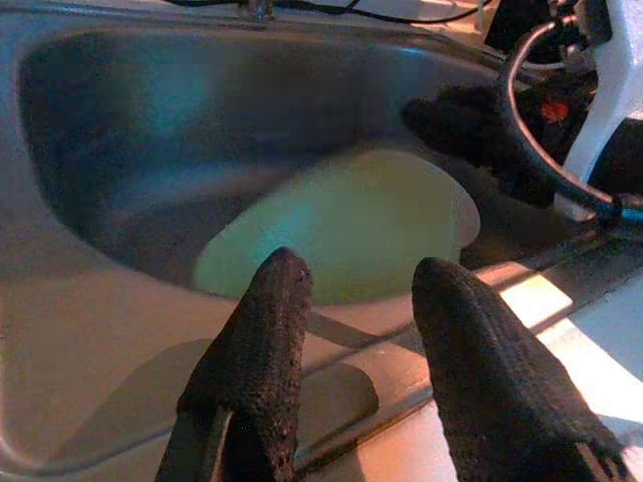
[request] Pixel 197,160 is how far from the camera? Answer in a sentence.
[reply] The camera is separated from pixel 197,160 by 47.1 centimeters.
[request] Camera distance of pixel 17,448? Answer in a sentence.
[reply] Pixel 17,448 appears at a camera distance of 7.9 centimeters.
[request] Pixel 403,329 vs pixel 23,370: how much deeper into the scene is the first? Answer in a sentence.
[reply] The difference in camera distance, pixel 403,329 minus pixel 23,370, is 3.0 centimeters.
